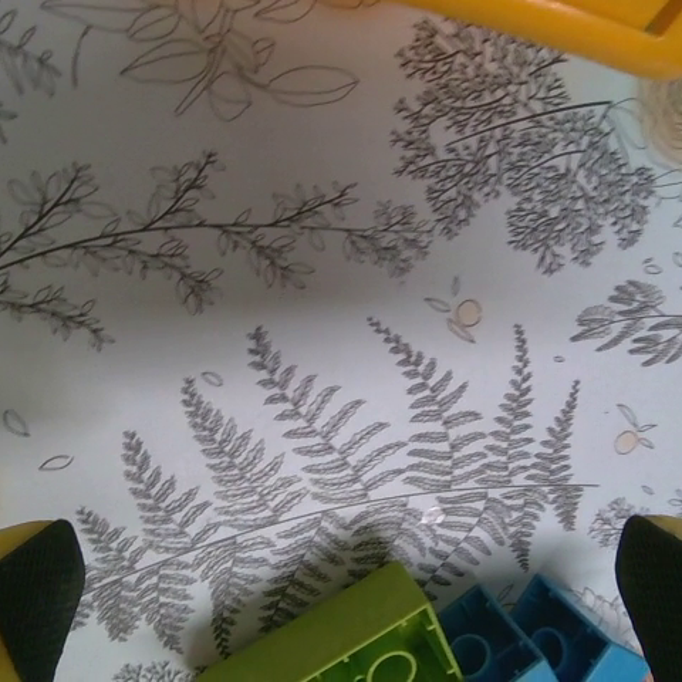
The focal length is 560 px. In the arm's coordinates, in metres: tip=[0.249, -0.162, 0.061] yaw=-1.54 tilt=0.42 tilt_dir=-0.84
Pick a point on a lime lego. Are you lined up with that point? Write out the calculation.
Lime lego: at (333, 640)
Going straight down, the gripper lands at: (283, 445)
Gap right in the picture: about 0.008 m
Gap up in the picture: about -0.046 m
Picture right, in the arm's axes = (cos(yaw), sin(yaw)) = (cos(-1.54), sin(-1.54)) = (0.031, -1.000)
Picture up, in the arm's axes = (-sin(yaw), cos(yaw)) = (1.000, 0.031)
Move = gap right * picture right + gap up * picture up = 0.008 * (0.031, -1.000) + (-0.046) * (1.000, 0.031) = (-0.046, -0.009) m
Goal = tip + move = (0.249, -0.162) + (-0.046, -0.009) = (0.203, -0.171) m
Length of the move = sqrt((-0.046)^2 + (-0.009)^2) = 0.047 m
Lined up (within 0.02 m)? 0.047 >= 0.02, so no
